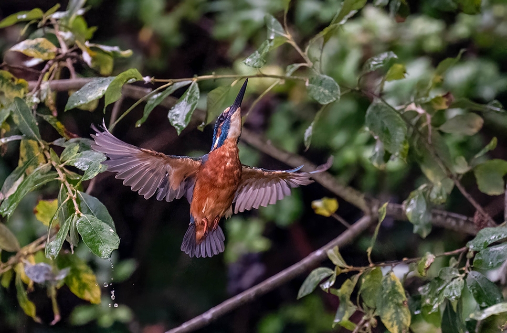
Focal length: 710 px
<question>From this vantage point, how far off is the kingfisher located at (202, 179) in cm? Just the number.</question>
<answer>60.0</answer>
